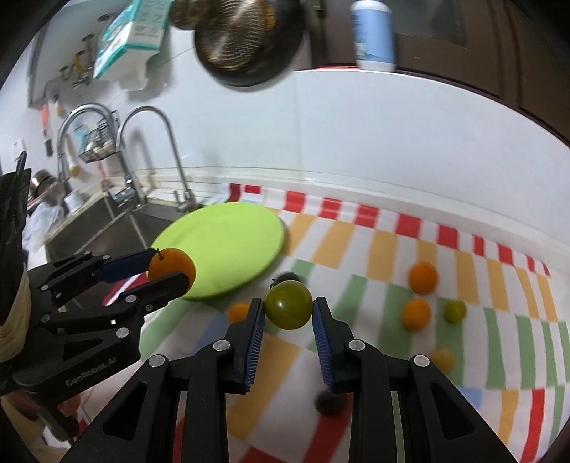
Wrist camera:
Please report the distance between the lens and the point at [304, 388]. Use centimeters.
approx. 16.8 centimeters
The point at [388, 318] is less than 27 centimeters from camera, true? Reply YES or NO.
YES
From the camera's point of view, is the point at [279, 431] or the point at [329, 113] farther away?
the point at [329, 113]
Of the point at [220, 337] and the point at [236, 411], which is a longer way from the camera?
the point at [220, 337]
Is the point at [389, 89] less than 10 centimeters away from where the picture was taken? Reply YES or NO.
NO
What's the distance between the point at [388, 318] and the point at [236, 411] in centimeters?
approx. 18.3 centimeters
